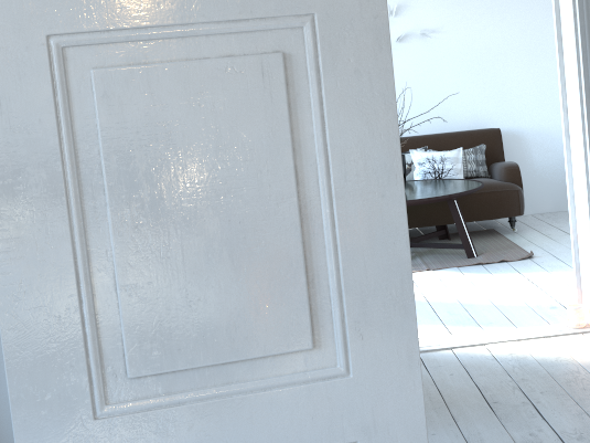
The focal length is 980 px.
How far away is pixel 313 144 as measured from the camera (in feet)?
5.26

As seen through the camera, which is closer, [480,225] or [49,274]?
[49,274]

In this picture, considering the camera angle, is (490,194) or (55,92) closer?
(55,92)

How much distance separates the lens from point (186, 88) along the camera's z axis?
155 centimetres

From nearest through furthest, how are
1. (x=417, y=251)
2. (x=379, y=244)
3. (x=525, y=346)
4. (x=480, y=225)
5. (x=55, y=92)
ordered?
(x=55, y=92) < (x=379, y=244) < (x=525, y=346) < (x=417, y=251) < (x=480, y=225)

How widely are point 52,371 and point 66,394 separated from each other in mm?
44

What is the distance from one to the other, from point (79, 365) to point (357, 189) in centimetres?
52

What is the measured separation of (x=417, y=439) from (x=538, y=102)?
24.3 feet

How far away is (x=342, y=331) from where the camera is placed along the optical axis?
1645 mm

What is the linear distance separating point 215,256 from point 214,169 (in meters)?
0.14

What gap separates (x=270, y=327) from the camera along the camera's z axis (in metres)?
1.62

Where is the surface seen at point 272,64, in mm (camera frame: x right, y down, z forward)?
(-35, -253, 1570)

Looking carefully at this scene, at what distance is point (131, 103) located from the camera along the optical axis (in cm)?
154

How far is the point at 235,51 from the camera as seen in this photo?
1566 mm

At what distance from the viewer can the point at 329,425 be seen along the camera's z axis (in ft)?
5.44

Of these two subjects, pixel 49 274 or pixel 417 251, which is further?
pixel 417 251

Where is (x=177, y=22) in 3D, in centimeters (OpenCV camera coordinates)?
(-19, -31, 154)

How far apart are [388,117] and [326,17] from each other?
0.19 meters

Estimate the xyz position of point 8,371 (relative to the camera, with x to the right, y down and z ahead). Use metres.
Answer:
(-0.44, 0.23, 1.56)

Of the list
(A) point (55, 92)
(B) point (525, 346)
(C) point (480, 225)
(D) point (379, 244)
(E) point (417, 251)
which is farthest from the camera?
(C) point (480, 225)

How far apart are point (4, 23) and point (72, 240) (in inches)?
13.6

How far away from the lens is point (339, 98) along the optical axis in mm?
1596

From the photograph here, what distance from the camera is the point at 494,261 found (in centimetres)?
689
